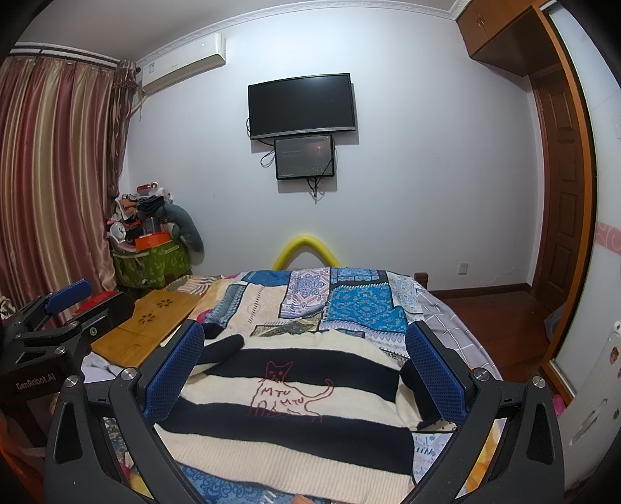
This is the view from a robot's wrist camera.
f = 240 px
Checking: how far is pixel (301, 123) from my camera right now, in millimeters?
Around 1441 mm.

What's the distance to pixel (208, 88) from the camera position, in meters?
Depth: 1.500 m.

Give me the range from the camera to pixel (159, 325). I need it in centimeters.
I'd estimate 78.7 cm.

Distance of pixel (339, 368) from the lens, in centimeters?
That's 44.8 cm.

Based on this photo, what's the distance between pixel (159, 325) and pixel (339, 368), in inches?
About 28.4 in.

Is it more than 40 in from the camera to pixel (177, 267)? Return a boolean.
True

